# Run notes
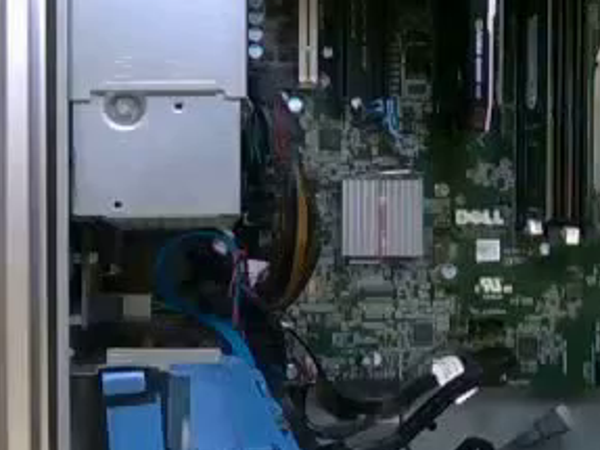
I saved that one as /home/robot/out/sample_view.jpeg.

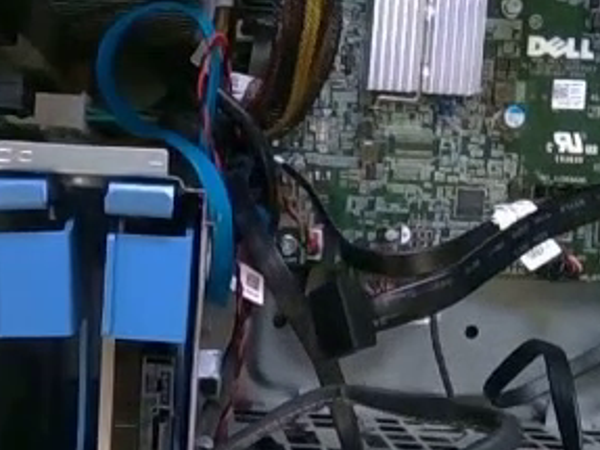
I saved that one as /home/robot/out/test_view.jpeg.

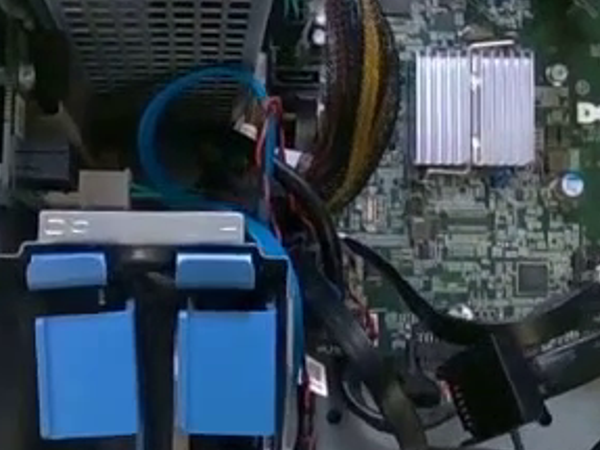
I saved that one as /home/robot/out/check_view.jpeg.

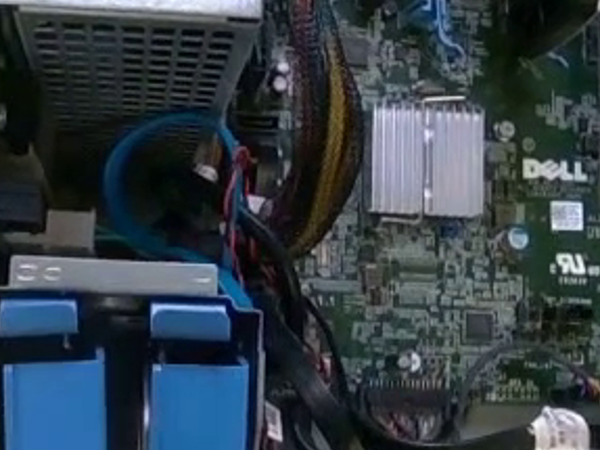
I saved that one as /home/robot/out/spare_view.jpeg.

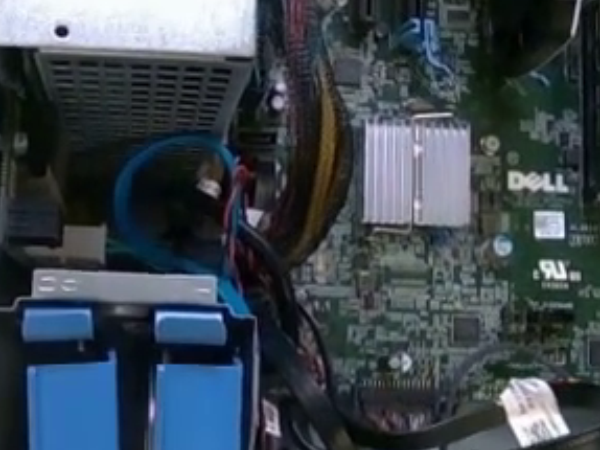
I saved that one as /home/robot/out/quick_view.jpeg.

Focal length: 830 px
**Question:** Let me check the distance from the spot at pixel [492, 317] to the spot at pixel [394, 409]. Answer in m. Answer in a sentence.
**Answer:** The real-world distance between the spot at pixel [492, 317] and the spot at pixel [394, 409] is approximately 0.057 meters.

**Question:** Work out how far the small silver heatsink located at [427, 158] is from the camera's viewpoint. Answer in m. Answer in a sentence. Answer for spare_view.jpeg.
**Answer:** The scene depth at the small silver heatsink located at [427, 158] is 0.328 meters.

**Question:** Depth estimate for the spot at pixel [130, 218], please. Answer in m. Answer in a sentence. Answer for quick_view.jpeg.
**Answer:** The estimated depth of the spot at pixel [130, 218] from the camera is 0.263 meters.

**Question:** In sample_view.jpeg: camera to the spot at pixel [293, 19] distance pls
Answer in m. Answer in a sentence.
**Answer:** The distance between the lens and the spot at pixel [293, 19] is 0.458 meters.

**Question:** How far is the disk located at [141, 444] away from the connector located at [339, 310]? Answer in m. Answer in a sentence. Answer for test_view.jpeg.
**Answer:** The connector located at [339, 310] lies at a distance from the disk located at [141, 444] of about 0.128 meters.

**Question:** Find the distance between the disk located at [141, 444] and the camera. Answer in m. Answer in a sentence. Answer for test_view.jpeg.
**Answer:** The disk located at [141, 444] has a depth from the camera of 0.206 meters.

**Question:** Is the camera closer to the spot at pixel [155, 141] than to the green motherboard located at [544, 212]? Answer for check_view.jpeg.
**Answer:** yep

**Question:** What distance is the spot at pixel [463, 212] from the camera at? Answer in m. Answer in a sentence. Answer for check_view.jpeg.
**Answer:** As far as I can tell, the spot at pixel [463, 212] is 0.324 meters from the camera.

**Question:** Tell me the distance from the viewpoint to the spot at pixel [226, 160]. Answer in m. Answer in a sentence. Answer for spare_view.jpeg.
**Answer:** The spot at pixel [226, 160] is at a depth of 0.237 meters.

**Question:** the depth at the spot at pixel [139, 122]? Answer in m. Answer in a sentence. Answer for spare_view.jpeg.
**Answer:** The distance from the camera to the spot at pixel [139, 122] is 0.237 meters.

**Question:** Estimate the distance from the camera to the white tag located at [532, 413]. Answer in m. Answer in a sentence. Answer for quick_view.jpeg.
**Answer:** The scene depth at the white tag located at [532, 413] is 0.221 meters.

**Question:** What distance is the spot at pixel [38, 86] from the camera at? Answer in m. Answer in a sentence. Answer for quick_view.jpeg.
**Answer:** From the lens, the spot at pixel [38, 86] is about 0.209 meters away.

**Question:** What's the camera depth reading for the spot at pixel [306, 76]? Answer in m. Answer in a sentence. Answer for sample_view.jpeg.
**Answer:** Measured from the camera, the spot at pixel [306, 76] is 0.451 meters away.

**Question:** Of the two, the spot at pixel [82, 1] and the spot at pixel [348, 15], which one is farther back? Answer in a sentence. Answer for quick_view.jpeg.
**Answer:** Between the spot at pixel [82, 1] and the spot at pixel [348, 15], the object deeper in the scene is the spot at pixel [348, 15].

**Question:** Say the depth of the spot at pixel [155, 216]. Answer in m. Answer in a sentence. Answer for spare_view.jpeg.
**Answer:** The z-distance from the camera to the spot at pixel [155, 216] is 0.245 meters.

